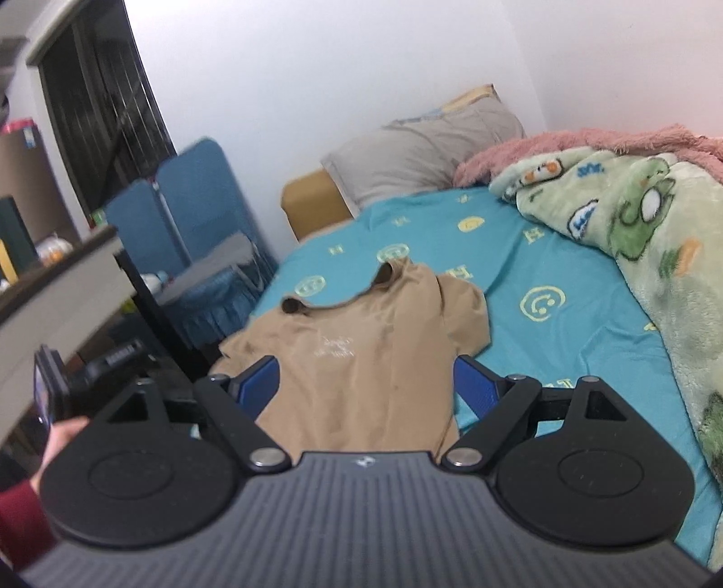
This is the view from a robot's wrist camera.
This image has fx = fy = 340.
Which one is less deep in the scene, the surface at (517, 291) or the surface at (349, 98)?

surface at (517, 291)

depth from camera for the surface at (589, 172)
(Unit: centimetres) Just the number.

52.3

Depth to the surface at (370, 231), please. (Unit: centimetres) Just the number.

91.7

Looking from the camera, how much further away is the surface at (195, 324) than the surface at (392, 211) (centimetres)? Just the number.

17.3

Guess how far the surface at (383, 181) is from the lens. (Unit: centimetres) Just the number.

102.1

